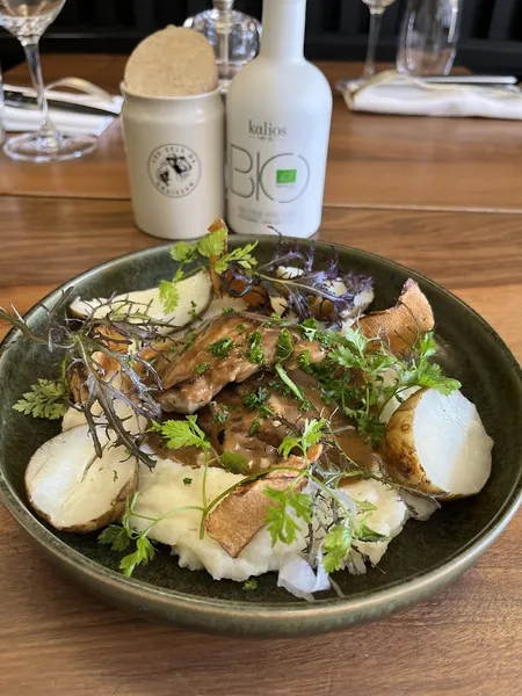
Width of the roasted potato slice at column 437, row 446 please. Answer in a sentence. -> That'd be about 5.2 centimeters.
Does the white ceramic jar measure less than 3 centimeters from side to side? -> No
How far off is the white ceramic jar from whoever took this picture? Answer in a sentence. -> It's about 70.0 centimeters away.
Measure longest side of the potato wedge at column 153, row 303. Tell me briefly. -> Looks like 8.5 centimeters.
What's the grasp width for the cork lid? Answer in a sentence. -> It measures about 6.3 centimeters.
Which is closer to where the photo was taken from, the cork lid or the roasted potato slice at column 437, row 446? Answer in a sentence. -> Pretty sure it's the roasted potato slice.
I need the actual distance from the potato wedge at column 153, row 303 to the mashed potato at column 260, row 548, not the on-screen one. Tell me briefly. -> About 19.1 centimeters apart.
